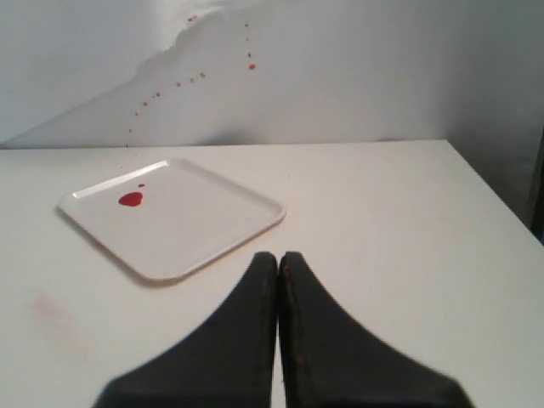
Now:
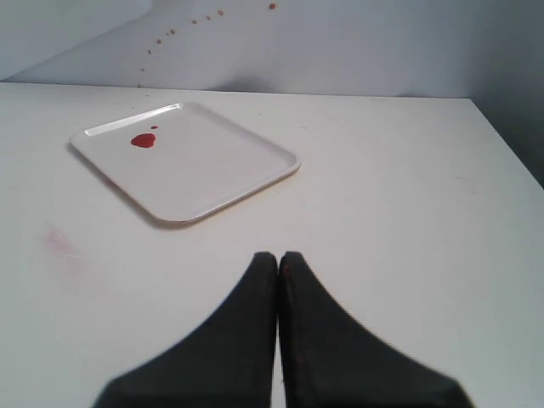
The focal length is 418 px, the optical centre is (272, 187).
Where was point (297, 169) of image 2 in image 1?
[282, 218]
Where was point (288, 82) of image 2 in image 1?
[271, 134]
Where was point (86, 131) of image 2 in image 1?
[74, 194]
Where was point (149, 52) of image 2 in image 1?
[136, 114]
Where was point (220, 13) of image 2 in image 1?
[202, 75]
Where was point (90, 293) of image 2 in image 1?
[76, 360]
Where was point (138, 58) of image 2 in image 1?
[126, 119]
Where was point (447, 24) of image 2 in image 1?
[417, 72]
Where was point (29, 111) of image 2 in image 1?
[19, 177]
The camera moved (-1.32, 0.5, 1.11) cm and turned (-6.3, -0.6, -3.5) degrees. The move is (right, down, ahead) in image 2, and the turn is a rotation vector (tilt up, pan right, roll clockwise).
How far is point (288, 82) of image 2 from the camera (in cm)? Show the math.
In image 1: (271, 134)
Lens distortion: small
Corrected for the turn = (271, 134) rotated by (6.3, 0.6, 3.5) degrees = (280, 87)
Disparity in x = 280 - 288 = -8 px, too small to triangulate
Depth ≈ 75.9 cm
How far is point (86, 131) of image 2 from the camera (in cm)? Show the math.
In image 1: (74, 194)
Lens distortion: small
Corrected for the turn = (74, 194) rotated by (6.3, 0.6, 3.5) degrees = (80, 136)
Disparity in x = 80 - 86 = -6 px, too small to triangulate
Depth ≈ 60.3 cm
